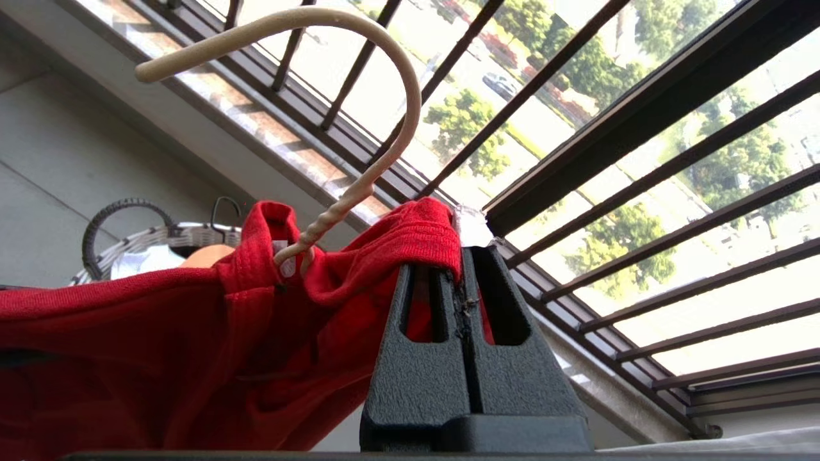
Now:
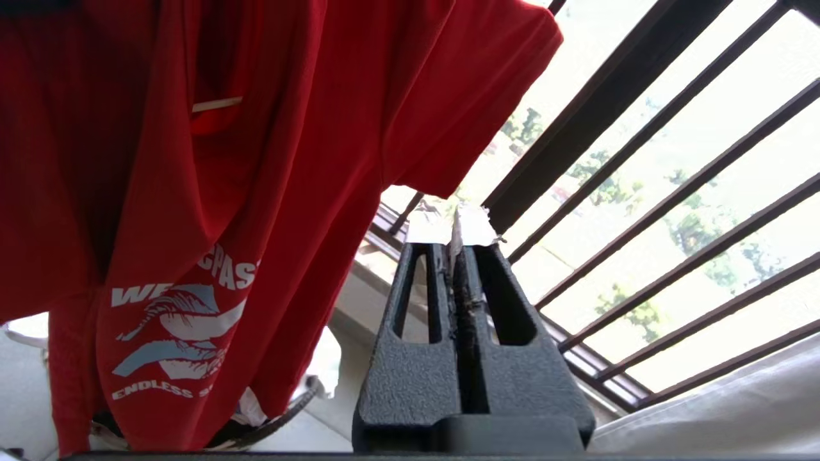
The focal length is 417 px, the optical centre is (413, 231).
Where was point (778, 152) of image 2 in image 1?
out of view
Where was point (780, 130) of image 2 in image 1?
out of view
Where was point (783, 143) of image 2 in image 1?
out of view
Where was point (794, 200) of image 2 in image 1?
out of view
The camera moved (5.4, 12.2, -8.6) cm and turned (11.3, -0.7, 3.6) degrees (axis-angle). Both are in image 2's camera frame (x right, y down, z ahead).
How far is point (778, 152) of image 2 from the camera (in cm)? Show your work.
In image 1: out of view, so can't triangulate
Depth by eye ~ 70.6 cm
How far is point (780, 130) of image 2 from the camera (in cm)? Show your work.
In image 1: out of view, so can't triangulate
Depth by eye ~ 68.7 cm
